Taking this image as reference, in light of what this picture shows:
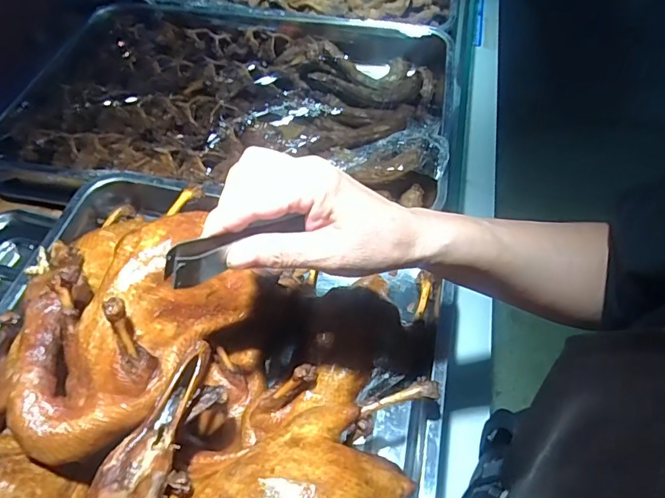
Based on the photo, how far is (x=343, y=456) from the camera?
29.8 centimetres

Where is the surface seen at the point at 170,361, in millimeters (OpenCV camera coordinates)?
(-109, 76, 331)

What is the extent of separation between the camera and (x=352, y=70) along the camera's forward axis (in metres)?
0.75

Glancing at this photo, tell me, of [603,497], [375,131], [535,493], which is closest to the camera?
[603,497]

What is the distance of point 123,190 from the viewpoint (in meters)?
0.54

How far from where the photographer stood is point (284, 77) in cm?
74.4

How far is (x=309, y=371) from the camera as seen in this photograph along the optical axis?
35.3 centimetres

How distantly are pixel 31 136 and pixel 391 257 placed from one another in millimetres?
582

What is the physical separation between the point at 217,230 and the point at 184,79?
21.46 inches

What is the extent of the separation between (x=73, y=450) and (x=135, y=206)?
0.30 meters

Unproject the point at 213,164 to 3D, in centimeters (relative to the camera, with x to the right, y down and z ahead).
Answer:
(-15.2, -10.8, 62.5)

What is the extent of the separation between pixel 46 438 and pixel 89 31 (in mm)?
725

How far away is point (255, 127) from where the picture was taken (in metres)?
0.64

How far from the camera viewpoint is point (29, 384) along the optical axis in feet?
1.04

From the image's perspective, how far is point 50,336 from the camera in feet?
1.12

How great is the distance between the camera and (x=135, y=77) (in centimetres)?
73.5

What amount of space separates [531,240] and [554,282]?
0.03m

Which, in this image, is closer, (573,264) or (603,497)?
(603,497)

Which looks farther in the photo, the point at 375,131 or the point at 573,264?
the point at 375,131

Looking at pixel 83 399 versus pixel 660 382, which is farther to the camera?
pixel 83 399

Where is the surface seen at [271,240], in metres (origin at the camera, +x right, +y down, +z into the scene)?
(-0.033, -0.005, 0.268)

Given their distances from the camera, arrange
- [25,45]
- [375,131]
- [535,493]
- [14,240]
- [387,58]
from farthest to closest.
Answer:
[25,45] > [387,58] > [375,131] > [14,240] > [535,493]

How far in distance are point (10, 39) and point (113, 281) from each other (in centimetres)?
102.1
